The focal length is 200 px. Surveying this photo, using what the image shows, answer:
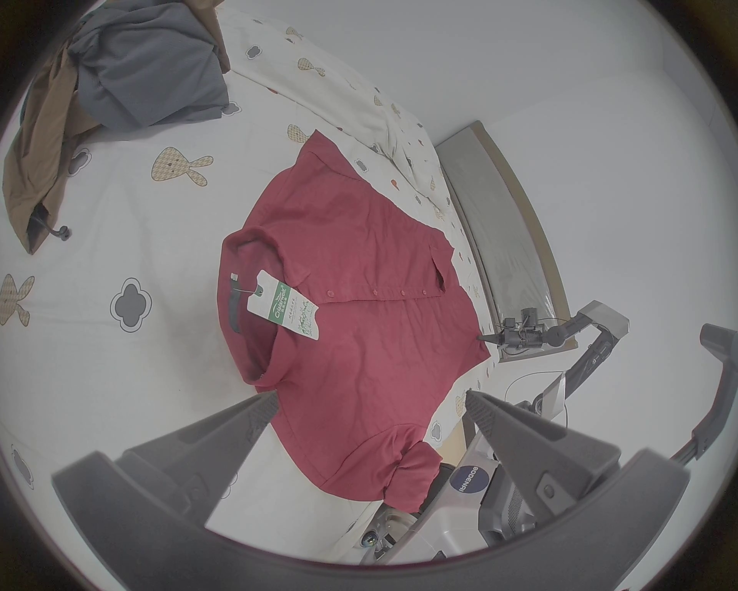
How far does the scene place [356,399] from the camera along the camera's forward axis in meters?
0.252

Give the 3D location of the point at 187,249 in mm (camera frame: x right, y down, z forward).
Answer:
(-194, -51, 164)

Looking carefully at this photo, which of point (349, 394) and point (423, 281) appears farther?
point (423, 281)

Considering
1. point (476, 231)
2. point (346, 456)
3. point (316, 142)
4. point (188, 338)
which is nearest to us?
point (188, 338)

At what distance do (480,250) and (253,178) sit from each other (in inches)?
45.01

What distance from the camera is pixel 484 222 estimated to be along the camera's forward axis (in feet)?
3.345

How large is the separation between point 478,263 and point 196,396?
1228 millimetres

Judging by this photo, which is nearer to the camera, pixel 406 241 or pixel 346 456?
pixel 346 456

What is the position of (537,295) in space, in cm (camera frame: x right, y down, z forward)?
(87.4, -0.6, 84.5)

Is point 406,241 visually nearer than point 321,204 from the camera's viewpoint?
No

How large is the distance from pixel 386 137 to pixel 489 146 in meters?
0.920

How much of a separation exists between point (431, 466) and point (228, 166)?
0.533 metres

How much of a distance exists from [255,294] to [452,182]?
1.384m

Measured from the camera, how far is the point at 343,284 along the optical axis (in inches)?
11.86

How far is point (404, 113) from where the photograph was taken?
2.687ft

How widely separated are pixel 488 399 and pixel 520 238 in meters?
1.164

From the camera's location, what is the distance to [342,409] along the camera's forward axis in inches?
9.12

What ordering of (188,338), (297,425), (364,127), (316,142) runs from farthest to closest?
(364,127), (316,142), (297,425), (188,338)

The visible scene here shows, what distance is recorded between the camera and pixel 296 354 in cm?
21.6

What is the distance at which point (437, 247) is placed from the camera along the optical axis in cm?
64.2

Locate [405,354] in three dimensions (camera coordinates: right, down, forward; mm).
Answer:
(69, 110, 366)

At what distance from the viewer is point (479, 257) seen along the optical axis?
104.8 centimetres

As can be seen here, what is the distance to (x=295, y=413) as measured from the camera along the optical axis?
191 millimetres
